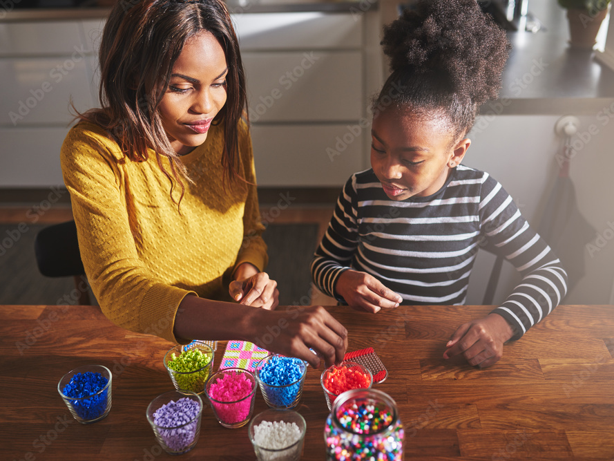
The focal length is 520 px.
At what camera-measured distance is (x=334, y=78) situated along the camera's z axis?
9.13ft

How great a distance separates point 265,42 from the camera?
2738mm

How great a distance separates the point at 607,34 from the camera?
1.89m

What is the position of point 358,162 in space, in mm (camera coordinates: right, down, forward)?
(297, -393, 3033)

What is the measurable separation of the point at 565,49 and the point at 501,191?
119 cm

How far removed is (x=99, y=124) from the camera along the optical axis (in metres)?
1.12

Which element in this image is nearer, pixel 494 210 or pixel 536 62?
pixel 494 210

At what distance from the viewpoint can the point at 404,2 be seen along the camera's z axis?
243cm

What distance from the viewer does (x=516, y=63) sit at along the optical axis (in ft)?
6.20

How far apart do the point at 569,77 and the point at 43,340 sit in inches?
69.2

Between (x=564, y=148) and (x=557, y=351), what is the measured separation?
35.9 inches

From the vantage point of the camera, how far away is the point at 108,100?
108 centimetres

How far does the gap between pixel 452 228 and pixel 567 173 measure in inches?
26.6

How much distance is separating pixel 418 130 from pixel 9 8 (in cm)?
267

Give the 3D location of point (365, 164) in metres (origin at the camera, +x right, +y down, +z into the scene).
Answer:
(0.34, -0.38, 3.06)

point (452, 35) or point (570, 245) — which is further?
point (570, 245)

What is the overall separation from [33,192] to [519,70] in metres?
2.82

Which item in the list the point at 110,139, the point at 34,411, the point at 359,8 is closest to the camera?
the point at 34,411

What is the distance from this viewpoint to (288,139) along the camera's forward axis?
2.97 m

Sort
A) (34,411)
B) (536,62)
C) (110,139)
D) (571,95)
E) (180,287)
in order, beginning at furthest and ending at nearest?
(536,62) > (571,95) > (180,287) > (110,139) > (34,411)

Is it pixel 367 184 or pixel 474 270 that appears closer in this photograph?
pixel 367 184

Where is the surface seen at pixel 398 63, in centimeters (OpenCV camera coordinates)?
(19, -35, 109)

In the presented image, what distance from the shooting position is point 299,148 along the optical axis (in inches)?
118
